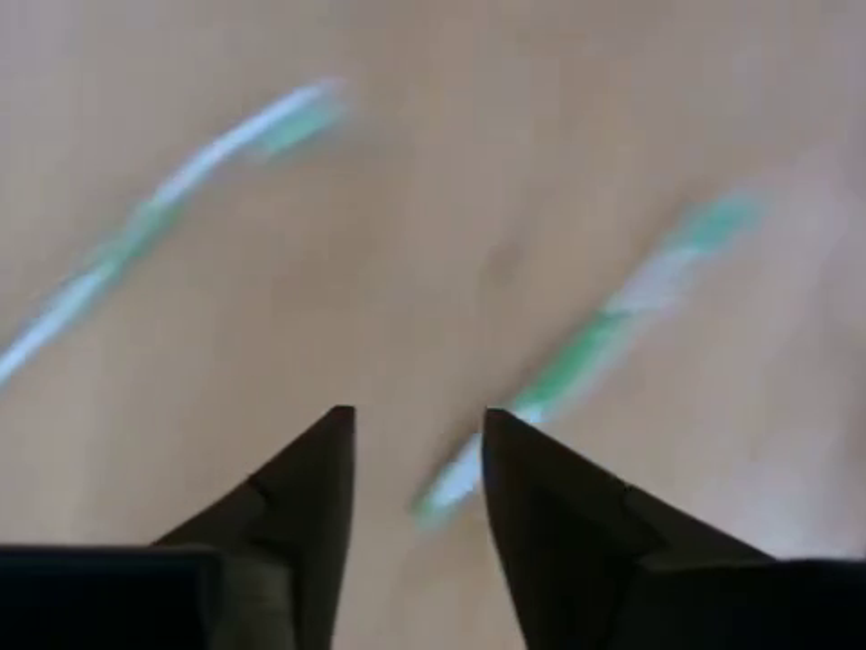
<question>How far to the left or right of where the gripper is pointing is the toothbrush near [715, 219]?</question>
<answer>Right 13.4 cm.</answer>
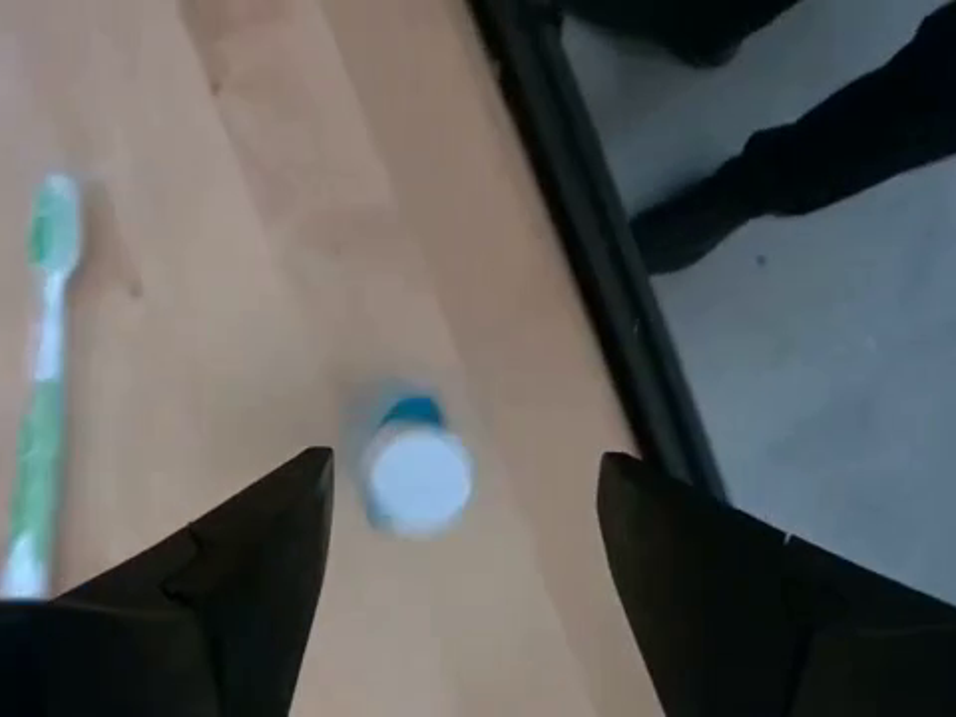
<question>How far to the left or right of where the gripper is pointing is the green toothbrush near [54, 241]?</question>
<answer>Left 12.2 cm.</answer>
